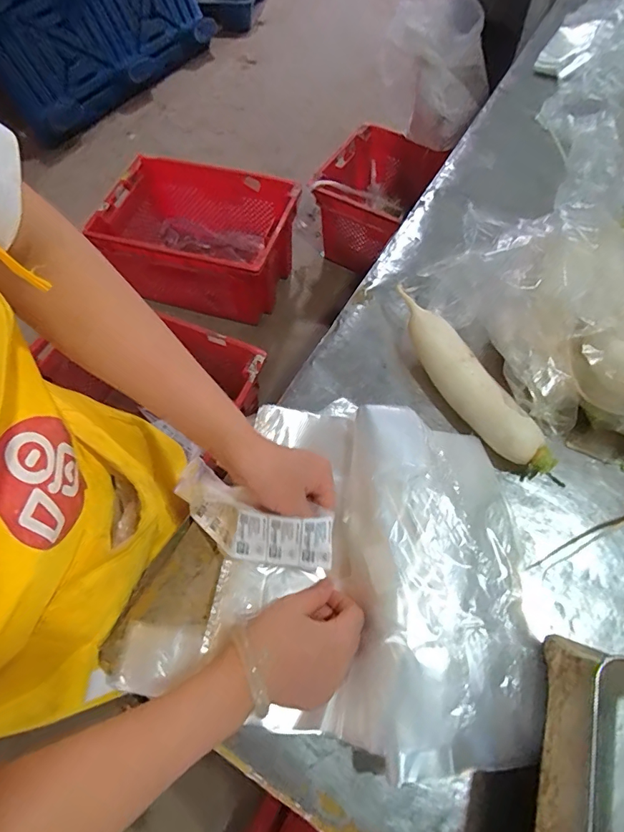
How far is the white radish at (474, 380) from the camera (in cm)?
52.9
